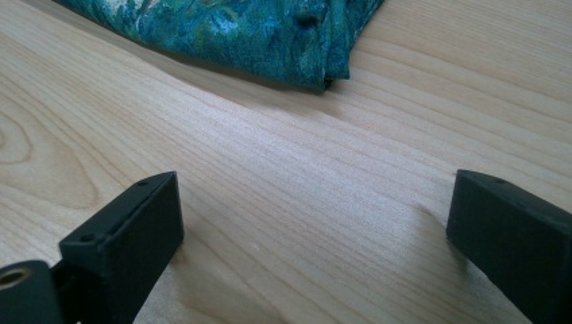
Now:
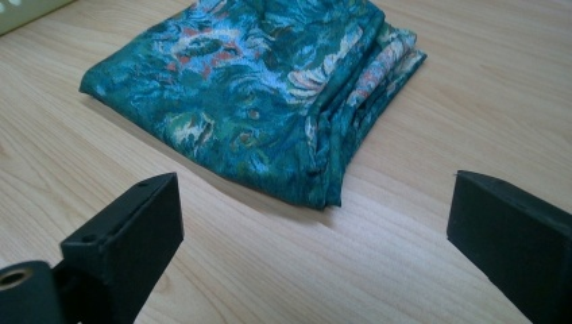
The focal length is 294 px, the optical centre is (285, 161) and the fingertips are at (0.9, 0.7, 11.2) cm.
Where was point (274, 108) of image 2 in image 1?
out of view
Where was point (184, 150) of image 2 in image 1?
[122, 24]
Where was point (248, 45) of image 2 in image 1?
out of view
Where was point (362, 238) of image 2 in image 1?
[384, 128]
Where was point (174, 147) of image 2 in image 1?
[110, 23]
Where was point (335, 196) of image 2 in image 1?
[340, 61]
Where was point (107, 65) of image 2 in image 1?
out of view
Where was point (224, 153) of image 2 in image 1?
[179, 22]
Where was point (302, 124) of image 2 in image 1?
out of view
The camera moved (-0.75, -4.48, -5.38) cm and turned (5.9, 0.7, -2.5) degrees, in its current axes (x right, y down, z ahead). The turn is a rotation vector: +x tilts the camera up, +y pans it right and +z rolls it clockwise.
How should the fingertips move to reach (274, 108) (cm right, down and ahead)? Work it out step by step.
Match in image 1: out of view, so can't triangulate
Estimated depth ≈ 21.3 cm
Right of the camera = (x - centre x) · depth / focal length = (274 - 285) · 21.3 / 294 = -0.8 cm
Down from the camera = (y - centre y) · depth / focal length = (108 - 161) · 21.3 / 294 = -3.8 cm
From the fingertips = (right, down, depth) - fingertips = (-0.8, -3.8, 21.3) - (0.9, 0.7, 11.2) = (-1.7, -4.5, 10.1) cm
Between the fingers? no
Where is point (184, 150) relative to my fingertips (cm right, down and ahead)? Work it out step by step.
Match in image 1: (122, 24)
Lens distortion: small
Corrected for the turn = (122, 24) rotated by (-5.9, -0.7, 2.5) degrees = (130, 52)
Parallax in y = 52 - 150 = -98 px
Pixels from centre = 52 - 161 = -109 px
Depth = (focal length · move down - pixels from centre · move ahead) / parallax = (294 · (-4.48) - (-109) · (-5.38)) / (-98) = (-1317.12 - 586.42) / (-98) = -1903.54 / (-98) = 19.4 cm
Right of the camera = (x - centre x) · depth / focal length = (184 - 285) · 19.4 / 294 = -6.7 cm
Down from the camera = (y - centre y) · depth / focal length = (150 - 161) · 19.4 / 294 = -0.7 cm
From the fingertips = (right, down, depth) - fingertips = (-6.7, -0.7, 19.4) - (0.9, 0.7, 11.2) = (-7.6, -1.4, 8.2) cm
Between the fingers? no
